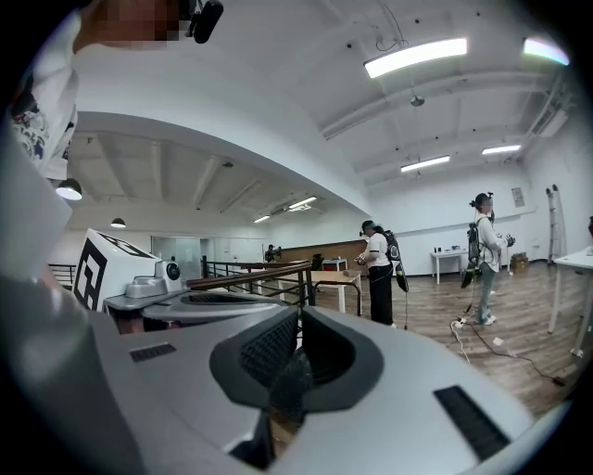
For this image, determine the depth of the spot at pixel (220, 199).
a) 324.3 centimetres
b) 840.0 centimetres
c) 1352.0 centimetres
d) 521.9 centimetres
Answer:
d
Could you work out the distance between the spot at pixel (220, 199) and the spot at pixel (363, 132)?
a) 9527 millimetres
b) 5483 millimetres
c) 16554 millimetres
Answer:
b
